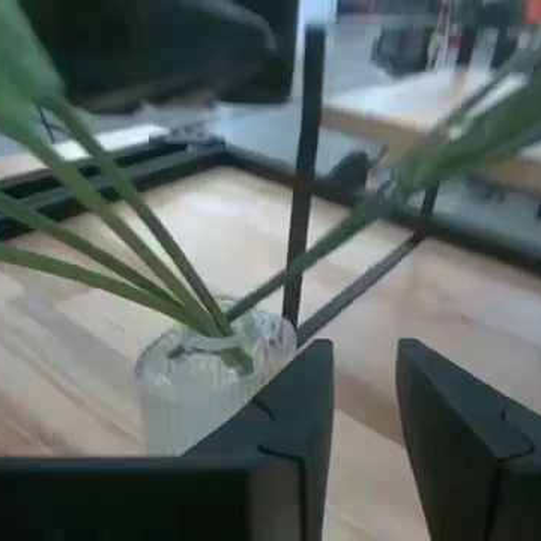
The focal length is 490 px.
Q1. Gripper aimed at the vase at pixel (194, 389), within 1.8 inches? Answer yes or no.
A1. no

